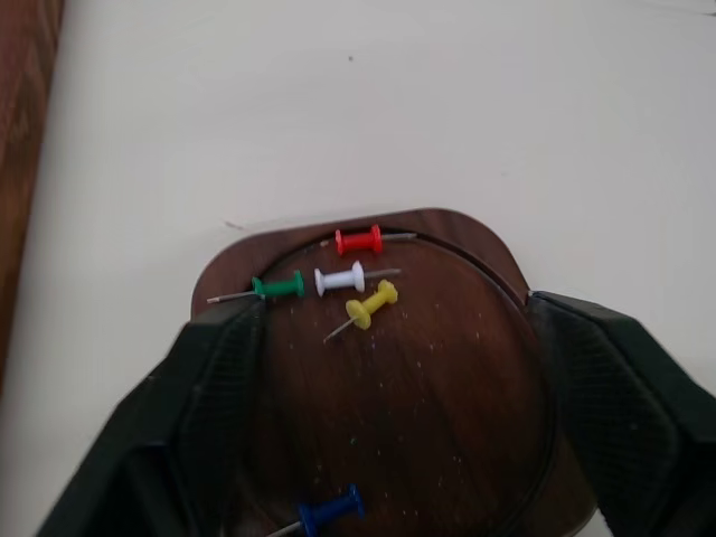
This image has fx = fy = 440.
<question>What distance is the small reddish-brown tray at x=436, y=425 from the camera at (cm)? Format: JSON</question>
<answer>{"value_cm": 10.4}</answer>
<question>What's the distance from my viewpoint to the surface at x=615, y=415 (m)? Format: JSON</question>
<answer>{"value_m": 0.069}</answer>
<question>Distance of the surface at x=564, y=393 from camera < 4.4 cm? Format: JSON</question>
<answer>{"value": false}</answer>
